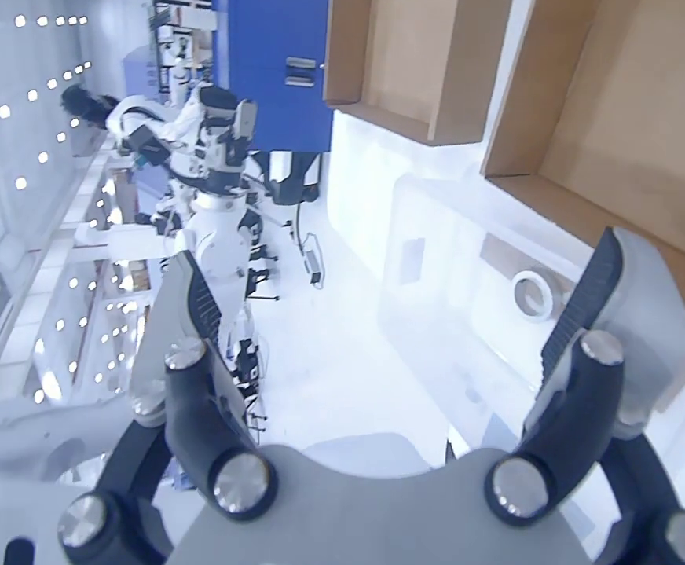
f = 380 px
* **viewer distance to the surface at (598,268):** 0.3ft.
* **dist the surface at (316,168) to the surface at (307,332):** 4.0ft.
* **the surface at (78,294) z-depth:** 18.9ft.
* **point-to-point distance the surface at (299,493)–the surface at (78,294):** 22.5ft.
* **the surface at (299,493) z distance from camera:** 0.2ft.
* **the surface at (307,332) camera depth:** 9.6ft.
